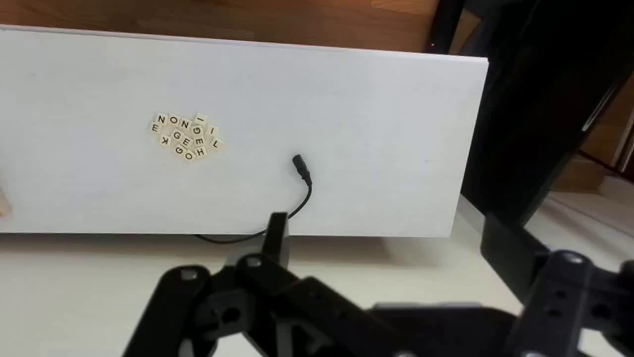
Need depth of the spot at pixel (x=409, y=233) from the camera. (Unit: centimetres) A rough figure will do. About 76 centimetres
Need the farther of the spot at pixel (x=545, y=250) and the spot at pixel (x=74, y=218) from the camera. The spot at pixel (x=74, y=218)
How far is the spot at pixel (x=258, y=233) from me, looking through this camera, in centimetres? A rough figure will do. About 74 centimetres
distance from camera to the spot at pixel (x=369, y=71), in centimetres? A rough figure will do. About 63 centimetres
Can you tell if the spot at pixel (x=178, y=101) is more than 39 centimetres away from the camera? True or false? True
